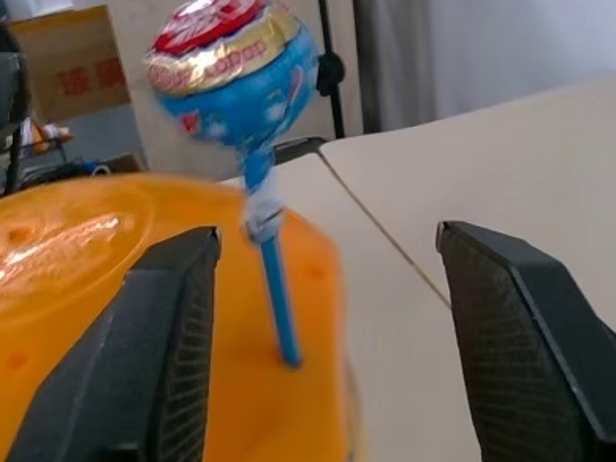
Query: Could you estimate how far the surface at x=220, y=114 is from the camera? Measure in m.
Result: around 0.106 m
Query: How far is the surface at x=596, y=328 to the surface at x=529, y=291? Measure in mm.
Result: around 8 mm
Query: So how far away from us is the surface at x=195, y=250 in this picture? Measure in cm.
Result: around 9.2 cm
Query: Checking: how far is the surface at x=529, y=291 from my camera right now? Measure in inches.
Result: around 2.9 in
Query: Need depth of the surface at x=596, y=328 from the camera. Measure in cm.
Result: around 6.9 cm
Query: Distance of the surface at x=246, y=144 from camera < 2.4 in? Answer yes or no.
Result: no
